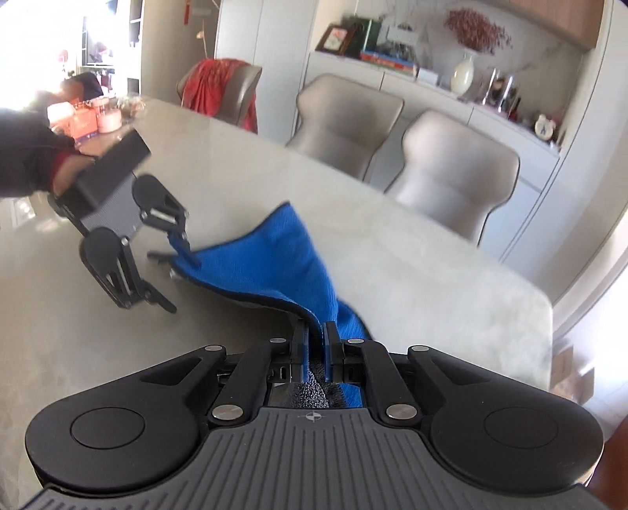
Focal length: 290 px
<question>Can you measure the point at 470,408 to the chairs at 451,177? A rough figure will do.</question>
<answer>43 inches</answer>
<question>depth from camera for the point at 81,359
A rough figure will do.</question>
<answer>11 inches</answer>
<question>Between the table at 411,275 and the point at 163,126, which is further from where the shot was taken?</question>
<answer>the point at 163,126</answer>
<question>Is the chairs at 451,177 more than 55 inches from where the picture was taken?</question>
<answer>no</answer>
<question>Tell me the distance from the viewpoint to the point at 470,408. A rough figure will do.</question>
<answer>2 inches</answer>
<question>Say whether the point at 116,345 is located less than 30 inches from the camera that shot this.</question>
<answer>yes</answer>
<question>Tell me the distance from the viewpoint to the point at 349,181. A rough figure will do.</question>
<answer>26 inches</answer>
